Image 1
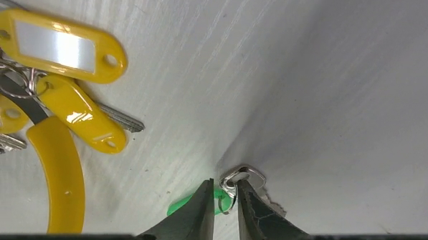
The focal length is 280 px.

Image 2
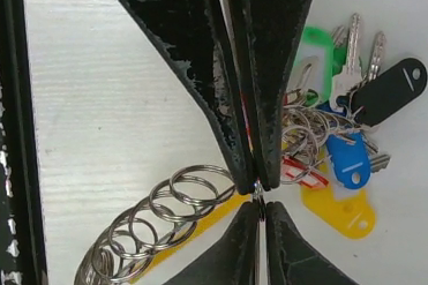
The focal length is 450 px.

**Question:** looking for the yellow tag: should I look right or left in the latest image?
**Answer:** Right

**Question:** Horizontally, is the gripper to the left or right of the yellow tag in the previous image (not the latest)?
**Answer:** Right

